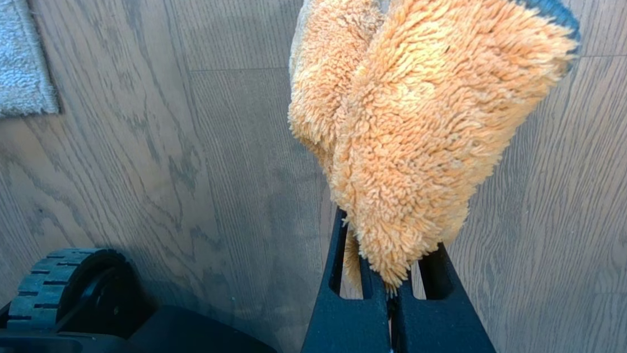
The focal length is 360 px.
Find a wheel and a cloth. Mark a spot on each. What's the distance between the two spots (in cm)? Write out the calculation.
Wheel: at (53, 287), depth: about 37.7 cm
Cloth: at (21, 86), depth: about 37.7 cm
Difference across the image: about 21.4 cm
Depth difference = 37.7 - 37.7 = 0.0 cm
Total distance = sqrt(difference across the image^2 + depth difference^2) = sqrt(21.4^2 + 0.0^2) = 21.4 cm
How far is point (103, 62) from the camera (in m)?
0.38
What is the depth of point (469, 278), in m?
0.50
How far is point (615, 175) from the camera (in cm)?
43.1
